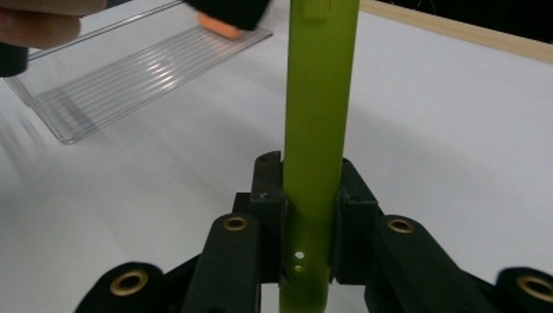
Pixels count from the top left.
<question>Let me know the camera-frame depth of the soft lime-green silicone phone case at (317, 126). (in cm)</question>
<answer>7.2</answer>
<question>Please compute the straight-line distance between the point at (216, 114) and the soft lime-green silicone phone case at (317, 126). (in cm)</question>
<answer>20.1</answer>
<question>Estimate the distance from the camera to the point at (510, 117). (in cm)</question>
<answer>24.1</answer>
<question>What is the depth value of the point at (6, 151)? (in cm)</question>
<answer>24.2</answer>
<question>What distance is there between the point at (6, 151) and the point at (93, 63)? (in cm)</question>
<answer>13.8</answer>
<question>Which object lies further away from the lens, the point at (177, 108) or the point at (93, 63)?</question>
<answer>point at (93, 63)</answer>
